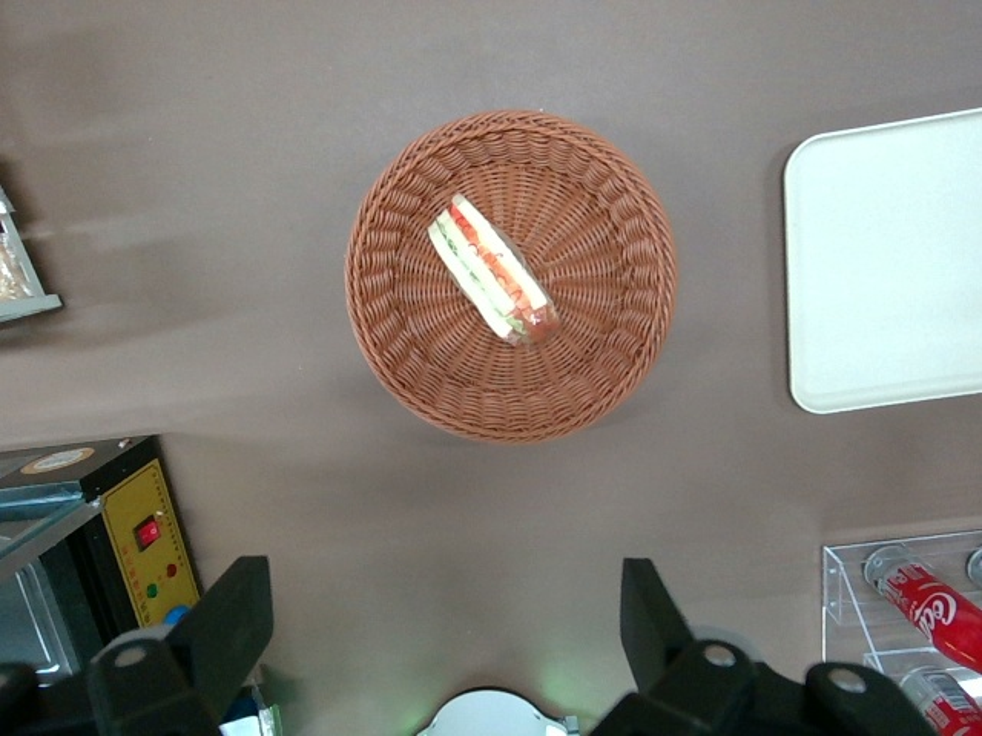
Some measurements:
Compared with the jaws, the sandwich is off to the right.
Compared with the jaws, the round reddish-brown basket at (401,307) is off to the left.
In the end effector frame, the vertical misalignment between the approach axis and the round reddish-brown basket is 4.9 centimeters up.
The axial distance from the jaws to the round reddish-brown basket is 42.9 centimeters.
